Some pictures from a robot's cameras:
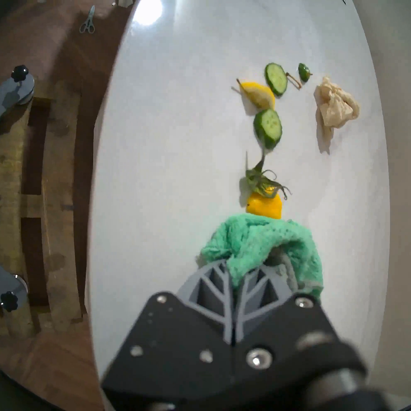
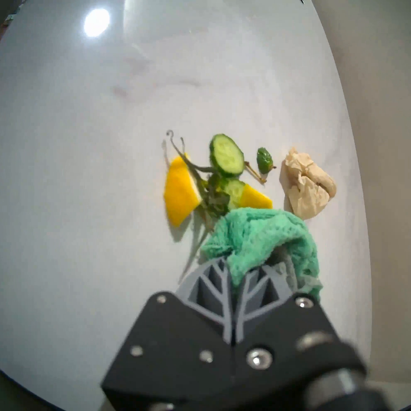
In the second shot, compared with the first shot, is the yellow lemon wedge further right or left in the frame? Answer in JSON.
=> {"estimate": "left"}
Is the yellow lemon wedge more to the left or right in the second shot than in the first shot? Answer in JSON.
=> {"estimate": "left"}
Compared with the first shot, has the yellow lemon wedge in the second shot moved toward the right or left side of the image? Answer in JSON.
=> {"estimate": "left"}
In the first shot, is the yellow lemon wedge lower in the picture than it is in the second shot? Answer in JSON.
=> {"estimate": "no"}
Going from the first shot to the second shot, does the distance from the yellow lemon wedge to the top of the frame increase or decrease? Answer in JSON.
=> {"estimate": "increase"}
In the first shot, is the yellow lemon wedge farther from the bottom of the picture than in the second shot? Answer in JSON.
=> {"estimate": "yes"}
